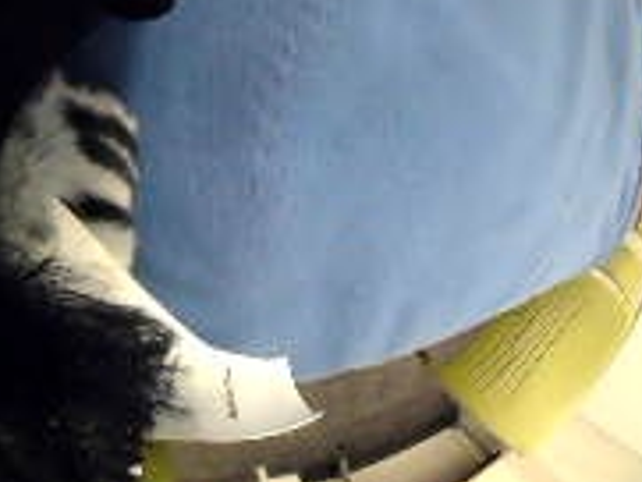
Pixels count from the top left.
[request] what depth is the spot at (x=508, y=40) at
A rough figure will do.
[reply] 2 in.
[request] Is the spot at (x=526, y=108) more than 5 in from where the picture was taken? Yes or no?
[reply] No.
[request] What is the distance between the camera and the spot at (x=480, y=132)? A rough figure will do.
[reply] 3 in.
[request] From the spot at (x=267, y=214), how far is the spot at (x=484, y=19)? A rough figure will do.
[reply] 3 in.
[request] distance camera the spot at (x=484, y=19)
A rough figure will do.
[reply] 2 in.
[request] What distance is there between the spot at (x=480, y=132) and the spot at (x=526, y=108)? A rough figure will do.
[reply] 1 in.
